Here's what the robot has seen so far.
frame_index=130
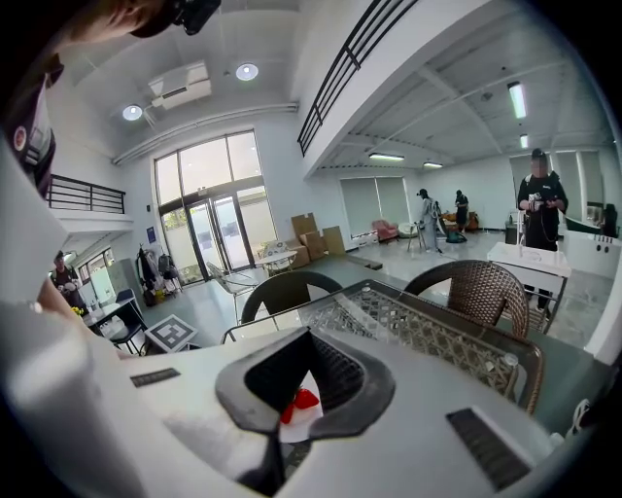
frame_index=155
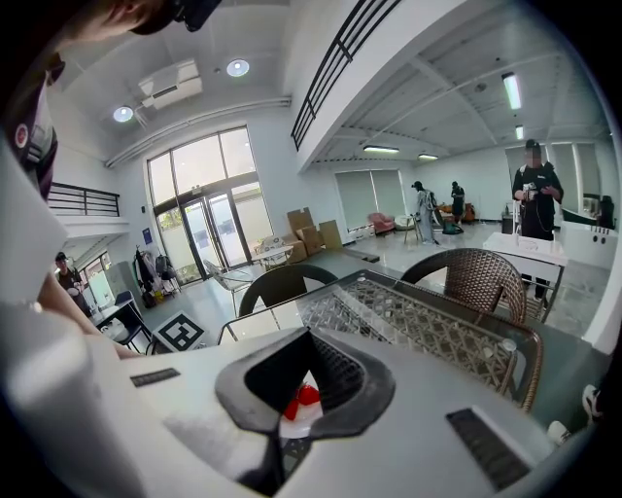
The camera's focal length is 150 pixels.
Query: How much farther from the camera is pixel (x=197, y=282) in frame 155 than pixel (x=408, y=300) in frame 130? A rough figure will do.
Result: 317 centimeters
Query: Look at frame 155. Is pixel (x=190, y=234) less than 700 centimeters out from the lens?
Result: yes
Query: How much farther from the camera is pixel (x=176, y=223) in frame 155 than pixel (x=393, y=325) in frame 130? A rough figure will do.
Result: 281 centimeters
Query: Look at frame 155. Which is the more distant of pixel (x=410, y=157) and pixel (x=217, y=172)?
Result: pixel (x=410, y=157)
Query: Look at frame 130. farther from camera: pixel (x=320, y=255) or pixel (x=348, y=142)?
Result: pixel (x=320, y=255)
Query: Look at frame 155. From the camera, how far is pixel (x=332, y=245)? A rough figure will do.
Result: 411 centimeters
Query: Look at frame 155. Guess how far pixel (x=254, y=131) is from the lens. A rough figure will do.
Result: 309 centimeters
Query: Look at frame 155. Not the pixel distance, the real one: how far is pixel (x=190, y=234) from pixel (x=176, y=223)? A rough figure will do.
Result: 51 centimeters
